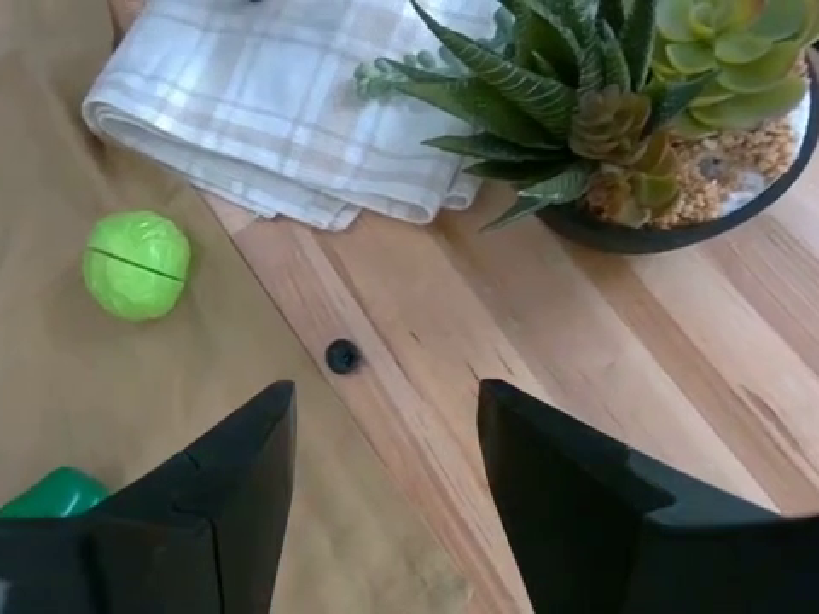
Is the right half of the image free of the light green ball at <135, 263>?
Yes
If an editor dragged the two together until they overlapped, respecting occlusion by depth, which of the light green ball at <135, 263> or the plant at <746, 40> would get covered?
The light green ball
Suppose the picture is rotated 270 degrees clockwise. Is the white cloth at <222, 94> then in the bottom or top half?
Bottom
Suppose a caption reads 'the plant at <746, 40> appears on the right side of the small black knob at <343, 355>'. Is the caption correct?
Yes
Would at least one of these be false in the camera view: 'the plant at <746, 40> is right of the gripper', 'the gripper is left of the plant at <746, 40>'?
No
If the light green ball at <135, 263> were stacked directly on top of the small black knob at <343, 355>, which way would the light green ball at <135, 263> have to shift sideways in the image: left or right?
Right
